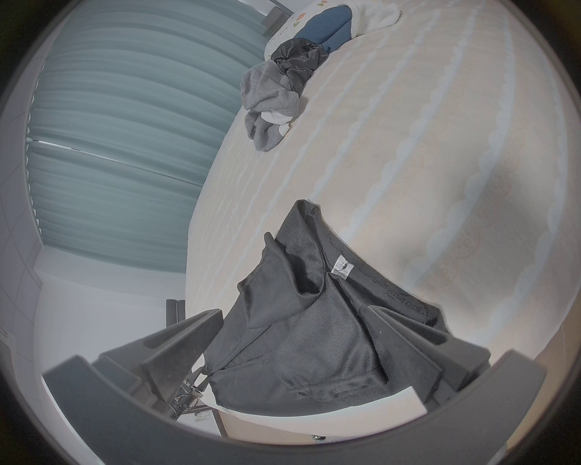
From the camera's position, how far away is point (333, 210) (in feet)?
0.60

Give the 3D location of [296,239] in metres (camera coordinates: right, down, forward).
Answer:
(0.008, 0.008, 0.200)

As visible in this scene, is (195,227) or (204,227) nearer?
(204,227)

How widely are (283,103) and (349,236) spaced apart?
0.28 m

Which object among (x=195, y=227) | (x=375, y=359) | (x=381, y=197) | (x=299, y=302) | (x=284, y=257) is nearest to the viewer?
(x=375, y=359)

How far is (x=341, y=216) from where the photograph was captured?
0.17m

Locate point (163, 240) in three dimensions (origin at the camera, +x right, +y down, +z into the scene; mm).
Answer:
(-1644, 93, 1703)

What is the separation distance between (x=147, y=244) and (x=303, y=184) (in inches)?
92.64

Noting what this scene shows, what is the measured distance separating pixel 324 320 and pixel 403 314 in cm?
7.9

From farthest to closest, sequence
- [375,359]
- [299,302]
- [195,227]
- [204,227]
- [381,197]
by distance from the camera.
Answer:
1. [195,227]
2. [204,227]
3. [299,302]
4. [381,197]
5. [375,359]

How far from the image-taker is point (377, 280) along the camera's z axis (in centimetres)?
12.9

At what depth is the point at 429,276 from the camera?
0.318 ft

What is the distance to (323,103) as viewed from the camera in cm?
23.3

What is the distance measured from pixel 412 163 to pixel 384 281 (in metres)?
0.12

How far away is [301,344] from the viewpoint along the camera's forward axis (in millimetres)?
162

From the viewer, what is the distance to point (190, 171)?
134.0 centimetres

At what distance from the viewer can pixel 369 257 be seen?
0.14m

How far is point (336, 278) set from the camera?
15.7cm

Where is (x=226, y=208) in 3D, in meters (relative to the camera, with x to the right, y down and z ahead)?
(-0.209, -0.081, 0.492)

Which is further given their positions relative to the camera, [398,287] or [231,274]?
[231,274]

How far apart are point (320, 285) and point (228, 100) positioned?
1.58 metres

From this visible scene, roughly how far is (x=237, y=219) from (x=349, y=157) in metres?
0.31

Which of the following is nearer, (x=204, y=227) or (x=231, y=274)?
(x=231, y=274)
